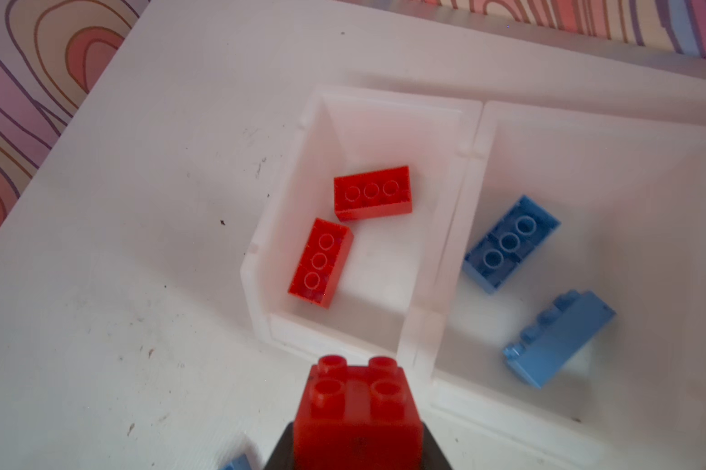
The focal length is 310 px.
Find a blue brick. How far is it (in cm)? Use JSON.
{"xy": [528, 224], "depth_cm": 21.9}
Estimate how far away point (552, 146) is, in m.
0.188
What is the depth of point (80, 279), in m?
0.340
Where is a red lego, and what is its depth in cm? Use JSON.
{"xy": [359, 430], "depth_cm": 7.4}
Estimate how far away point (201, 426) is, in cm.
26.5
